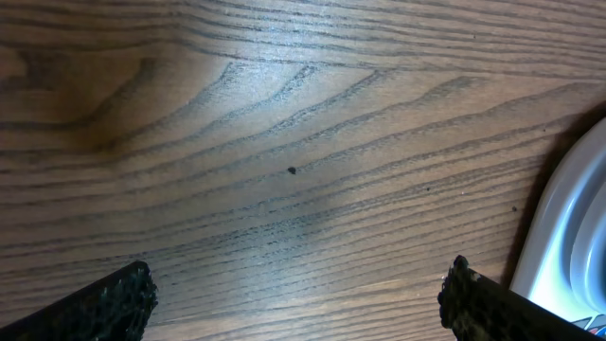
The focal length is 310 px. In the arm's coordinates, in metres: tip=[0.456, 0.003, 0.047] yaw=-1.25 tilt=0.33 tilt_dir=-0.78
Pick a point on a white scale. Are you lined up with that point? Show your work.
White scale: at (561, 271)
Spot straight below the gripper: (268, 208)
Gap right in the image ≈ 0.189 m
Gap up in the image ≈ -0.061 m
Image right, in the arm's axes = (cos(yaw), sin(yaw)) = (cos(-1.25), sin(-1.25)) = (0.315, -0.949)
Image up, in the arm's axes = (-sin(yaw), cos(yaw)) = (0.949, 0.315)
Move = gap right × image right + gap up × image up = 0.189 × (0.315, -0.949) + (-0.061) × (0.949, 0.315) = (0.002, -0.199) m
Target = tip + move = (0.456, 0.003) + (0.002, -0.199) = (0.458, -0.196) m
Length of the move = √(0.002² + (-0.199)²) = 0.199 m
Lined up (within 0.02 m)? 0.199 ≥ 0.02, so no
